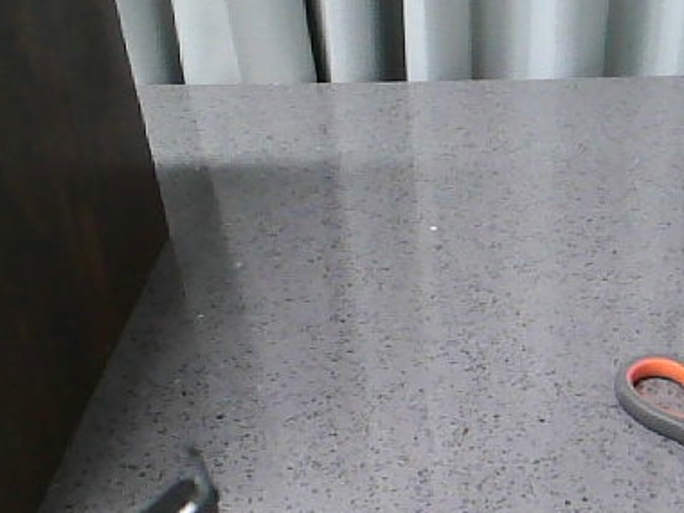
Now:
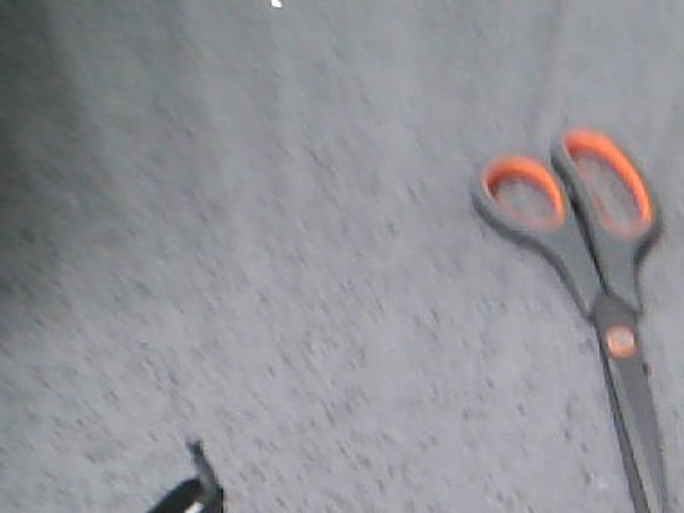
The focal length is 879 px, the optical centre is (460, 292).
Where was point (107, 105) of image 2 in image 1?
[293, 312]
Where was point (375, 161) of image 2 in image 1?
[525, 360]
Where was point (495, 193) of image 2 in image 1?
[640, 389]
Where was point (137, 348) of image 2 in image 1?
out of view
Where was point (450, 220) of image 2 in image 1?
[597, 413]
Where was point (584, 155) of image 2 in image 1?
out of view
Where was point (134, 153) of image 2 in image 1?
[313, 351]
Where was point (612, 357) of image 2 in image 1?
out of view
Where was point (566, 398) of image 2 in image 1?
out of view
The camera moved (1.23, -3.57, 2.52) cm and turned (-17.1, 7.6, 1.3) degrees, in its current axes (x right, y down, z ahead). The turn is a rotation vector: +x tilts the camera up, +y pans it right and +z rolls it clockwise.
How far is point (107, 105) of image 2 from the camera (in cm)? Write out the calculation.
In image 1: (293, 312)
Lens distortion: small
Without the rotation = (293, 312) rotated by (17.1, -7.6, -1.3) degrees = (156, 44)
Parallax in y = 44 - 105 = -61 px
Pixels from centre = 44 - 292 = -248 px
Depth = (focal length * move down - pixels from centre * move ahead) / parallax = (879 * (-3.57) - (-248) * 2.52) / (-61) = (-3138.03 - (-624.96)) / (-61) = -2513.07 / (-61) = 41.2 cm
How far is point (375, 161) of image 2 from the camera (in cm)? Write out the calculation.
In image 1: (525, 360)
Lens distortion: small
Without the rotation = (525, 360) rotated by (17.1, -7.6, -1.3) degrees = (406, 94)
Parallax in y = 94 - 161 = -67 px
Pixels from centre = 94 - 292 = -198 px
Depth = (focal length * move down - pixels from centre * move ahead) / parallax = (879 * (-3.57) - (-198) * 2.52) / (-67) = (-3138.03 - (-498.96)) / (-67) = -2639.07 / (-67) = 39.4 cm
